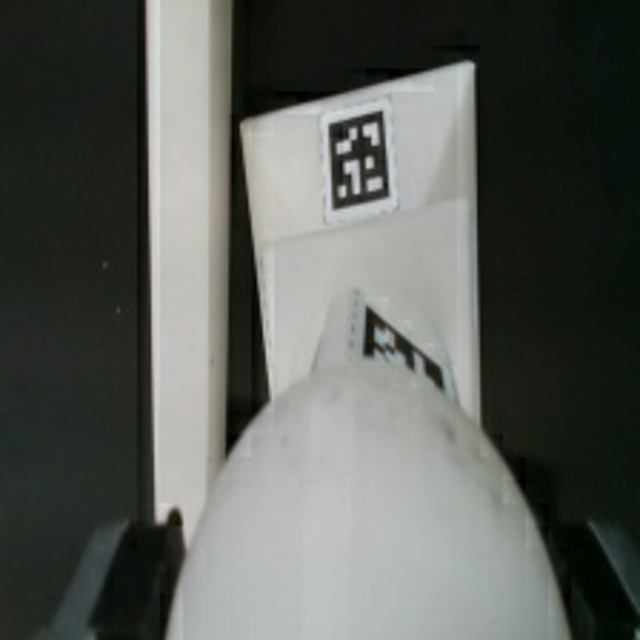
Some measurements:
Query: What distance separates pixel (235, 335) from the camera? Measure in metres.
Result: 0.194 metres.
Query: What's the camera's distance to pixel (127, 381)? Measure in metres.
Result: 0.201 metres.
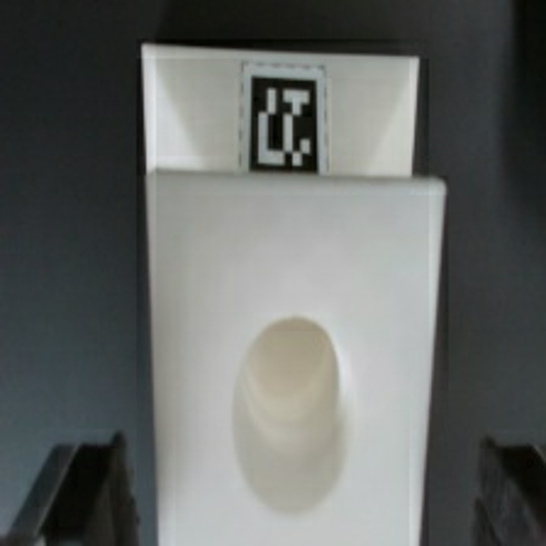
Query: What distance separates pixel (530, 49) from the camera? Measure in metres.
Result: 0.132 metres.
Query: What's the camera's distance to pixel (191, 242)? Measure in metres.
Result: 0.072 metres.
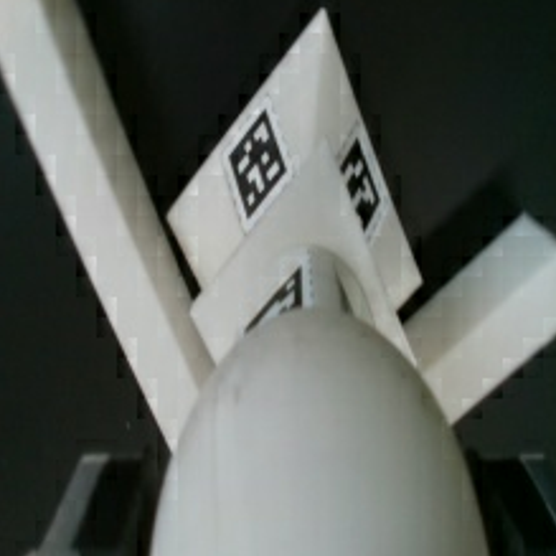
Query: What distance separates pixel (341, 79) from the camera? Measure in metres.
Result: 0.177 metres.
Query: What's the camera's distance to pixel (275, 257)? Measure in metres.
Result: 0.141 metres.
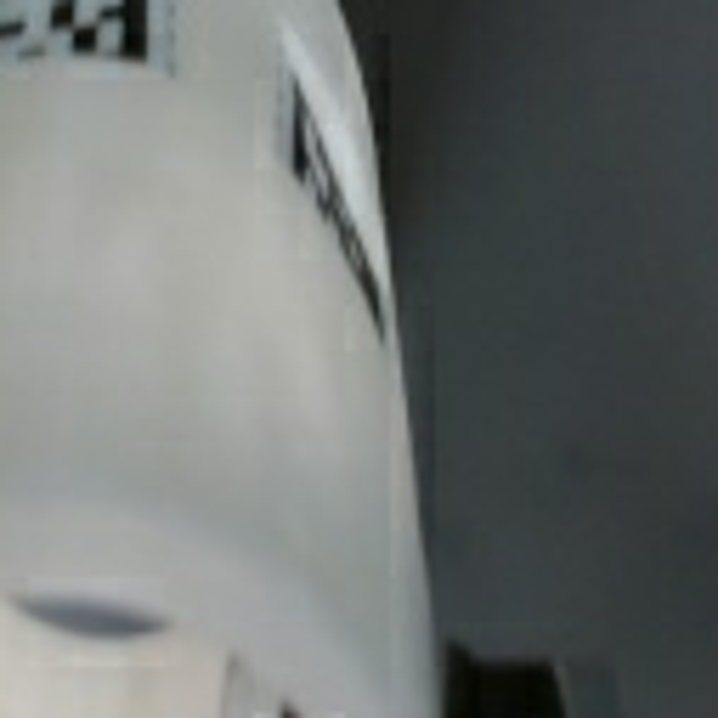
Query: What distance separates pixel (534, 551) from the camera? Measure in metres.
Result: 0.191 metres.
Query: What's the camera's distance to pixel (404, 121)? Measure in metres.
Result: 0.167 metres.
